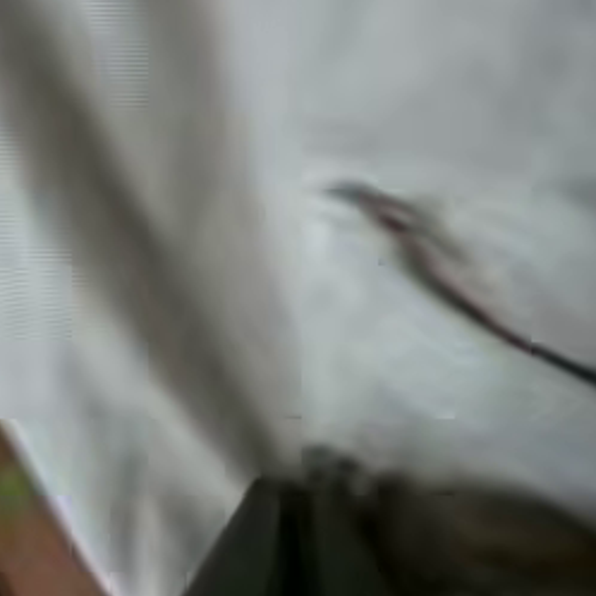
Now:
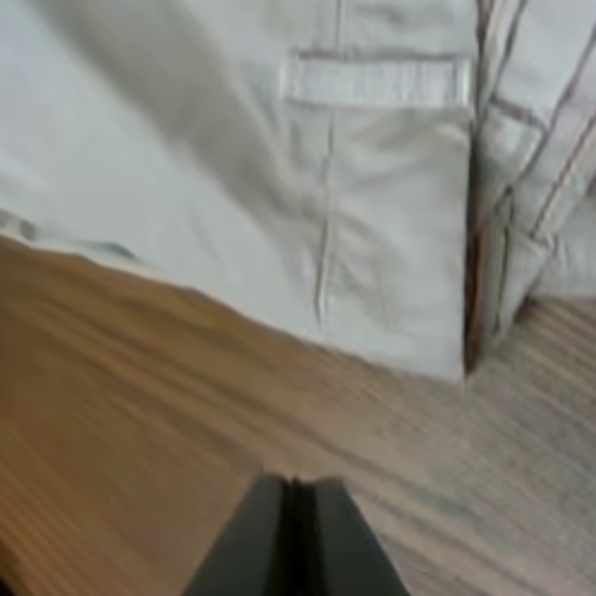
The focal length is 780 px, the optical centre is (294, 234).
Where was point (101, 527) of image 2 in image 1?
out of view
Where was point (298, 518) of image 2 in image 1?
on the gripper
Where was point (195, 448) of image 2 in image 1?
out of view
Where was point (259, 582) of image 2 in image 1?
on the gripper
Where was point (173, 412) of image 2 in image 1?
out of view
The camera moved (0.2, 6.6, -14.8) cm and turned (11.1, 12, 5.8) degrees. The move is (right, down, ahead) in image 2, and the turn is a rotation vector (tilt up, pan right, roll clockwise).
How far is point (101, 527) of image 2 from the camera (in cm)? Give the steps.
In image 1: out of view, so can't triangulate
Estimated depth: about 34.7 cm
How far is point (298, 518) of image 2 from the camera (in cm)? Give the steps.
In image 1: it moves with the camera, so can't triangulate
Estimated depth: about 8.5 cm
